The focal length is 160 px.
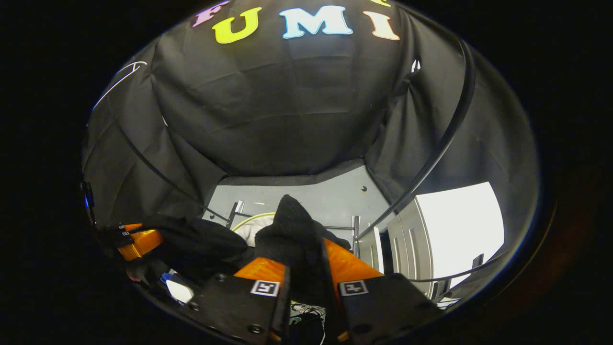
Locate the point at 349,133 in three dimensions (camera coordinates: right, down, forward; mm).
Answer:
(253, -288, 874)

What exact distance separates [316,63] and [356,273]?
31.22 inches

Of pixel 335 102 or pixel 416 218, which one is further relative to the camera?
pixel 335 102

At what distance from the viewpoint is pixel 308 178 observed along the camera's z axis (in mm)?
1108

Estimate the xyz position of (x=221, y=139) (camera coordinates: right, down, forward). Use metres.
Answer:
(-0.547, -0.256, 0.821)

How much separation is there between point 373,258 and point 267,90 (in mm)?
980

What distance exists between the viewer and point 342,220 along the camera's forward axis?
0.887 meters

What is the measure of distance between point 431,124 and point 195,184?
166.9cm

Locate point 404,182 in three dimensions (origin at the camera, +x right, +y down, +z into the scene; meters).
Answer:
(0.620, 0.053, 0.843)

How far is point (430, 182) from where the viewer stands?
2.101ft

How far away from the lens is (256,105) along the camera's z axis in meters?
0.678

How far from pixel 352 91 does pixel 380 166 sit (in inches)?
23.77

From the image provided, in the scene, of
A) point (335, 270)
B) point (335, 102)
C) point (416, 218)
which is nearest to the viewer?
point (335, 270)

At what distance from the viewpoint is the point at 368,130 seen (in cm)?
87.5

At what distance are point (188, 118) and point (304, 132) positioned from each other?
0.732 metres

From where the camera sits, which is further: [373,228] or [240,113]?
[240,113]

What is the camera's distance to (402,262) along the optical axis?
1.133 ft

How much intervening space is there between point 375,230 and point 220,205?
1.076 m

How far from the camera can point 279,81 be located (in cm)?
58.5

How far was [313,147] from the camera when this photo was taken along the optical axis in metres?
0.941

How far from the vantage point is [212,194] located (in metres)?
1.129

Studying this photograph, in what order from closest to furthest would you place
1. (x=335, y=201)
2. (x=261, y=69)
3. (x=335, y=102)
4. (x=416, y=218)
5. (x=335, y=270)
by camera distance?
(x=335, y=270), (x=416, y=218), (x=261, y=69), (x=335, y=102), (x=335, y=201)

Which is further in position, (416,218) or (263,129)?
(263,129)
